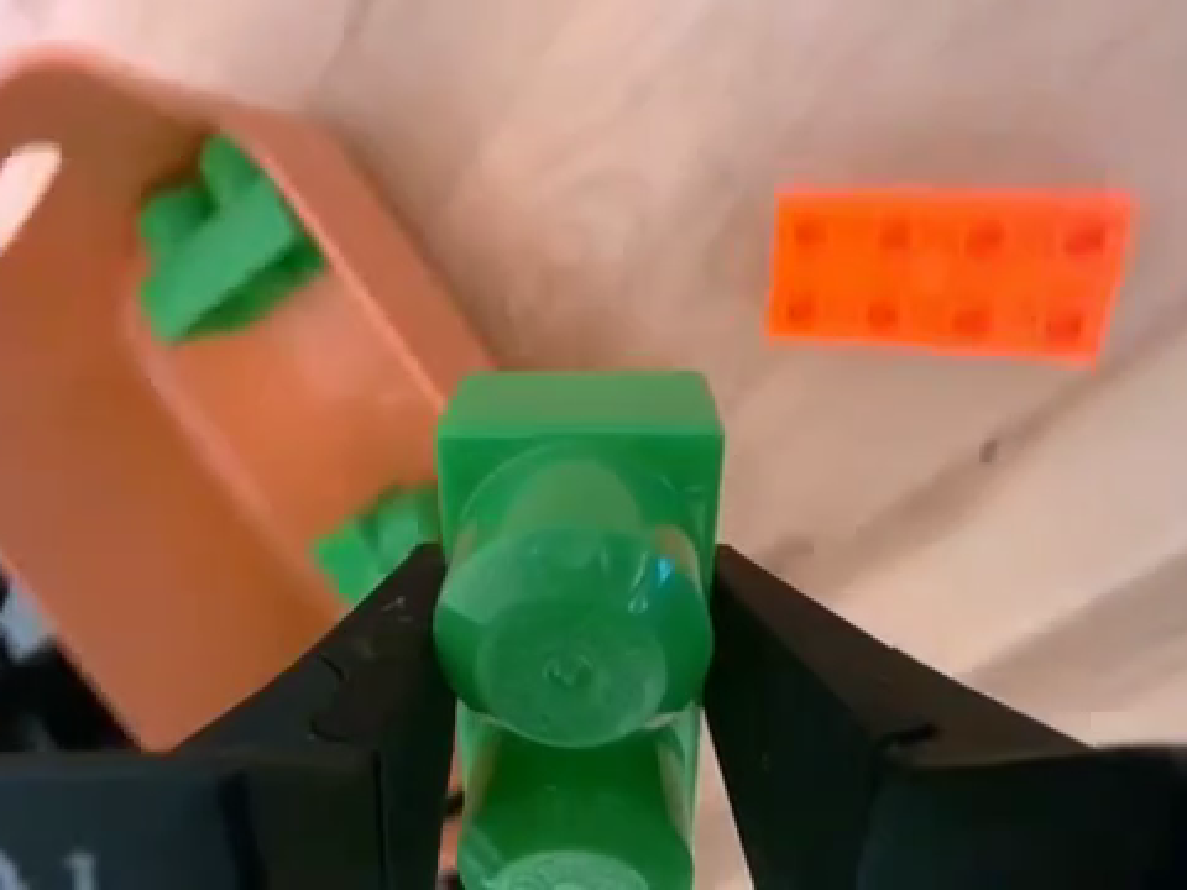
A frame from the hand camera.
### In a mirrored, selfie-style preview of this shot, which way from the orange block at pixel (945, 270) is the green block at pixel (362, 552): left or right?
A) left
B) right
B) right

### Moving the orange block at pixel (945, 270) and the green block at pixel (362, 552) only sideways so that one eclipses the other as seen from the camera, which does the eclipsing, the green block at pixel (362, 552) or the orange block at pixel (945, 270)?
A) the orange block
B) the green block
A) the orange block

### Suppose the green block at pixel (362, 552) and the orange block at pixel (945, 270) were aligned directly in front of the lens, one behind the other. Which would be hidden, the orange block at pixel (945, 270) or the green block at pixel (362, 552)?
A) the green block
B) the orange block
A) the green block

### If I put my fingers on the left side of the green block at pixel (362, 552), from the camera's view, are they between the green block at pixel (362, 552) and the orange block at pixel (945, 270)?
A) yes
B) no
B) no

